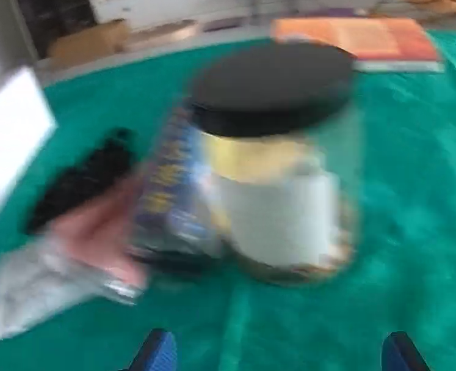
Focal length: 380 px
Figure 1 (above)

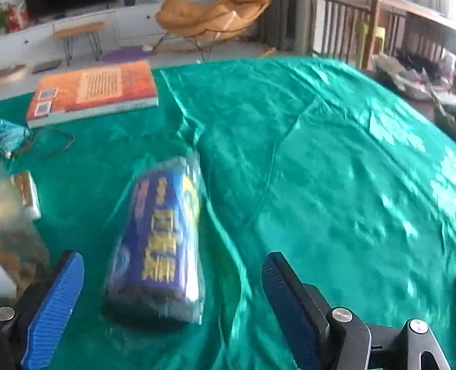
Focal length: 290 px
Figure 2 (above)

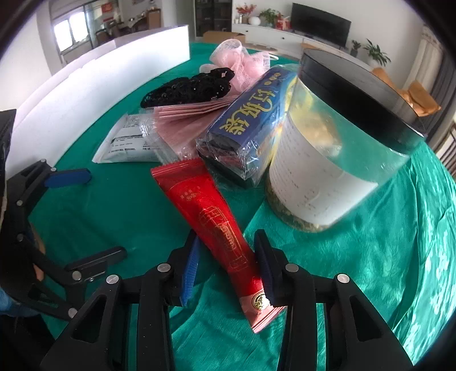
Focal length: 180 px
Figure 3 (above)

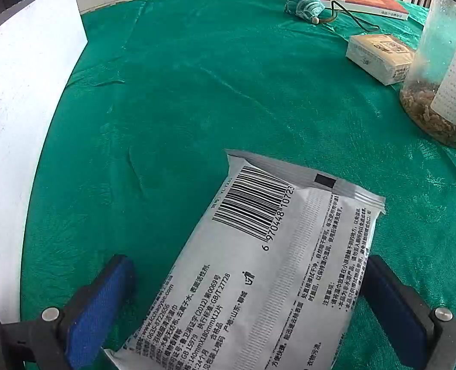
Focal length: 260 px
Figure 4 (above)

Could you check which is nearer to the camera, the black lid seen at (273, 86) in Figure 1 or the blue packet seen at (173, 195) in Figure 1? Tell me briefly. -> Should be the black lid.
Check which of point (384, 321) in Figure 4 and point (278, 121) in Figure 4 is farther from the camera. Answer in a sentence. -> That's point (278, 121) in Figure 4.
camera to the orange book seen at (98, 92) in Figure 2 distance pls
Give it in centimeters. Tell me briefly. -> Looks like 40.2 centimeters.
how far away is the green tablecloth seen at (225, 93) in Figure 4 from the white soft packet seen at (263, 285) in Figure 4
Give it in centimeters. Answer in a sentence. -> I get 14.7 centimeters.
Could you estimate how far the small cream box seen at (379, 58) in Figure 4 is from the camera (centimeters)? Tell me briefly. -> 18.3 centimeters.
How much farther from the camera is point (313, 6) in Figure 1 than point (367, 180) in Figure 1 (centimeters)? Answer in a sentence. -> That's about 230.0 centimeters.
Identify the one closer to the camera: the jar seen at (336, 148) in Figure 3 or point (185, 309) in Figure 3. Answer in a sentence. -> The closer one is the jar seen at (336, 148) in Figure 3.
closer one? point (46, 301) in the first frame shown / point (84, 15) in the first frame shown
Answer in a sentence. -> Point (46, 301) in the first frame shown is closest.
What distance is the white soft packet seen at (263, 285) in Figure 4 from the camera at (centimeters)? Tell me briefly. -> Roughly 8.9 centimeters.
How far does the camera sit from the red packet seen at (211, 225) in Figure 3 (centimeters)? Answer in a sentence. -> I'd estimate 10.3 centimeters.
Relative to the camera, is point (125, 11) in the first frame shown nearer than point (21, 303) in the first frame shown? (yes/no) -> no
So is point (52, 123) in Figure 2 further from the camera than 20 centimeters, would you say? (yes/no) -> yes
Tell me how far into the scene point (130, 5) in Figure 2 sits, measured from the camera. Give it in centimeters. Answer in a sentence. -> It's about 233.5 centimeters away.
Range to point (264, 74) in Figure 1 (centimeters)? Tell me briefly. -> Looks like 16.3 centimeters.
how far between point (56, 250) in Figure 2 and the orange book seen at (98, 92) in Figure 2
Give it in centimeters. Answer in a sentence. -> They're about 28.1 centimeters apart.
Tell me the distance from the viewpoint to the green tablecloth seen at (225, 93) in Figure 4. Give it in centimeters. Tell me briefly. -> Looks like 19.1 centimeters.
